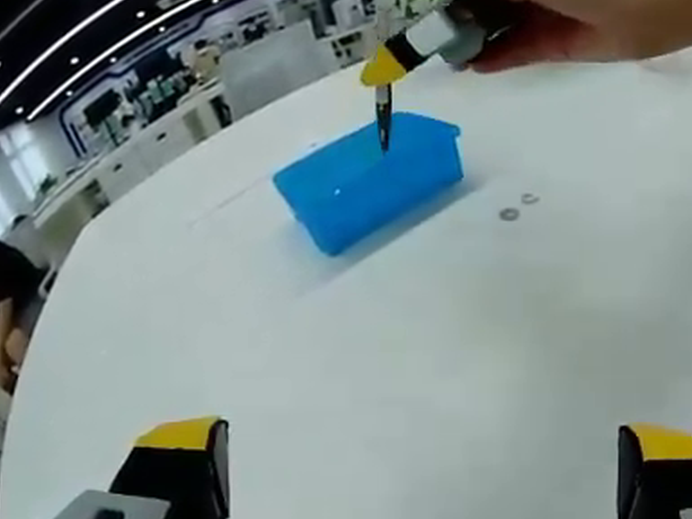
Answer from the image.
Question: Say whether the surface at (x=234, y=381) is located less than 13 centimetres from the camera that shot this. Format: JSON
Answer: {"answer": false}

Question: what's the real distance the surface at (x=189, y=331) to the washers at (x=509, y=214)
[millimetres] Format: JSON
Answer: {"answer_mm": 317}

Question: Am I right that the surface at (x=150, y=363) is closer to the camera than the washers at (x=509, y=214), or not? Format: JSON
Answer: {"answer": false}

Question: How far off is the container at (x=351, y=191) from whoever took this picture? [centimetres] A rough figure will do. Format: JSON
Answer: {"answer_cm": 31}

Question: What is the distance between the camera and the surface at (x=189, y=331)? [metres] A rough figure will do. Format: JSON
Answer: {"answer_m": 0.35}

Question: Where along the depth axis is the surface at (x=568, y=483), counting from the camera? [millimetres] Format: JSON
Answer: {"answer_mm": 134}

